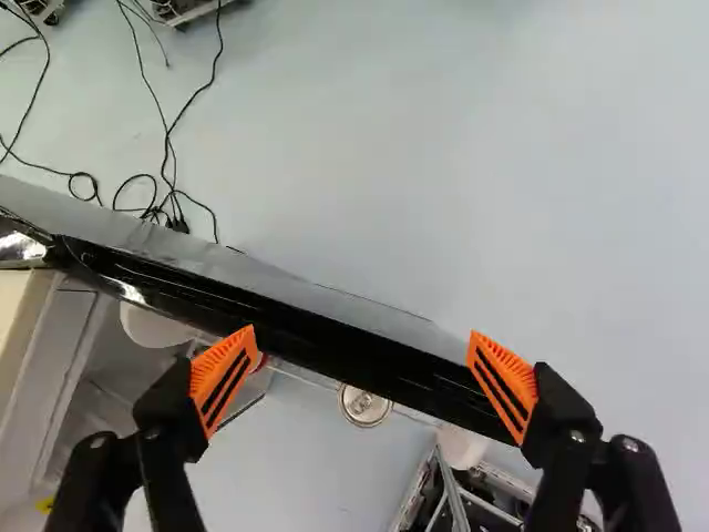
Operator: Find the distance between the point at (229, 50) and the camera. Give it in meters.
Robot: around 1.22 meters
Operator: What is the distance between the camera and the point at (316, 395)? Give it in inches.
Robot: around 39 inches
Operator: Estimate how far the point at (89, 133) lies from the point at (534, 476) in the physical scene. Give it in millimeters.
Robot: around 2427 millimeters
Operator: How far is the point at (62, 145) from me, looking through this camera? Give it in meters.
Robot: around 1.32 meters
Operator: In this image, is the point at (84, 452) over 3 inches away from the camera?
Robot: yep
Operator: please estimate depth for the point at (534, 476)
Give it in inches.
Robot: around 33 inches
